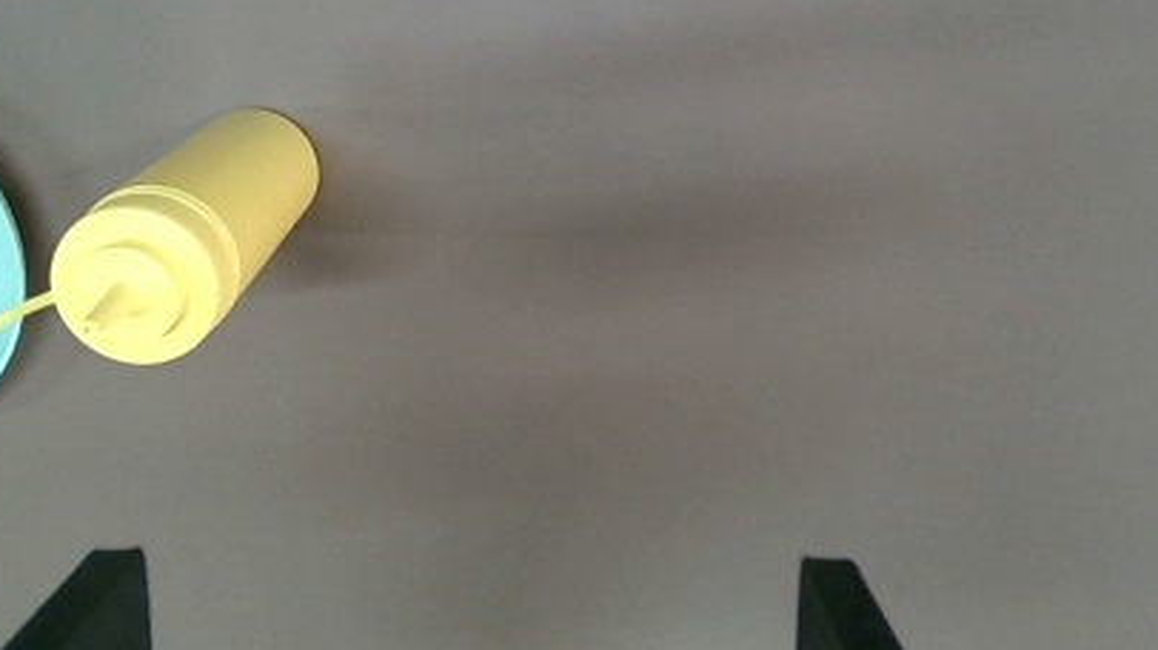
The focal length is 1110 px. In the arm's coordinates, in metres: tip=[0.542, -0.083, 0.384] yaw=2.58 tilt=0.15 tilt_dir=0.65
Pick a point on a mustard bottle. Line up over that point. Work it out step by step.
Mustard bottle: pixel (178, 240)
Spot straight below the gripper: (567, 102)
Error right in the image ≈ -0.134 m
Error up in the image ≈ -0.019 m
Image right, in the arm's axes = (cos(yaw), sin(yaw)) = (cos(2.58), sin(2.58)) = (-0.846, 0.533)
Image up, in the arm's axes = (-sin(yaw), cos(yaw)) = (-0.533, -0.846)
Move = error right · image right + error up · image up = -0.134 · (-0.846, 0.533) + (-0.019) · (-0.533, -0.846) = (0.123, -0.055) m
Goal = tip + move = (0.542, -0.083) + (0.123, -0.055) = (0.665, -0.138) m
Length of the move = √(0.123² + (-0.055)²) = 0.135 m
Lined up before the move (within 0.02 m)? 0.135 ≥ 0.02, so no
